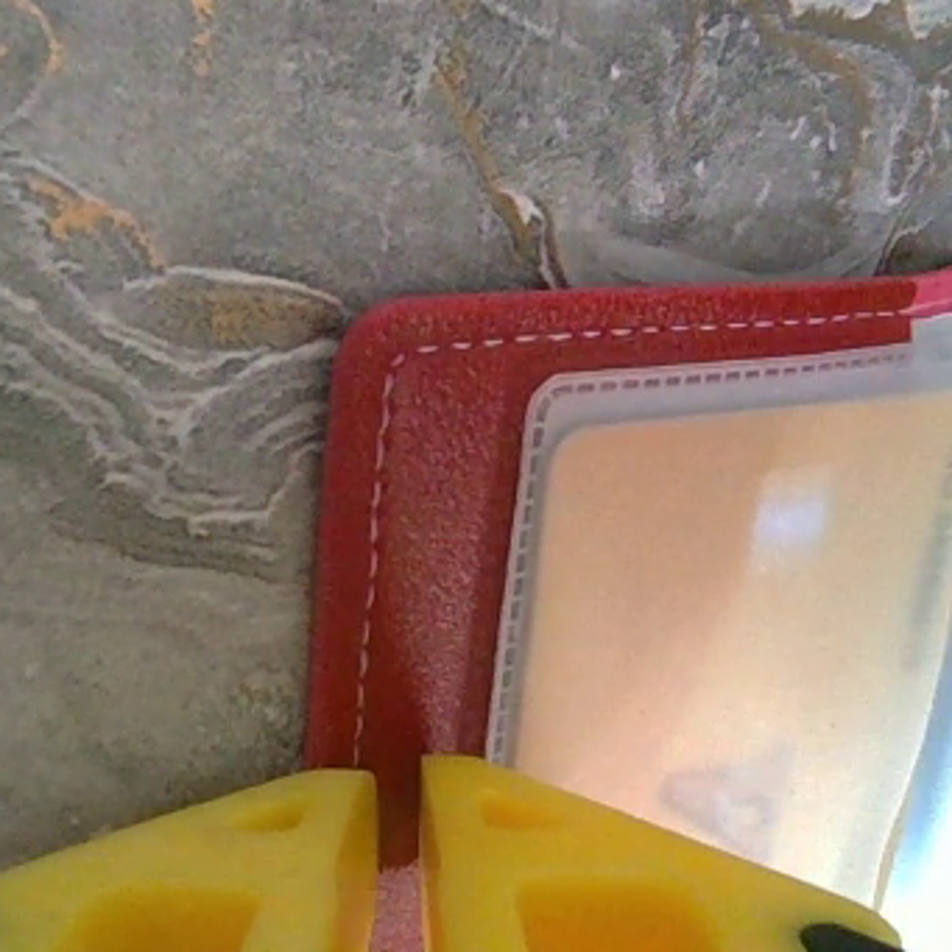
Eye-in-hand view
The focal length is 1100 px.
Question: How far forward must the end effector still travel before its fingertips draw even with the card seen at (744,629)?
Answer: Close to 1.6 centimetres.

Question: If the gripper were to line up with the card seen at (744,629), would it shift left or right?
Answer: The answer is right.

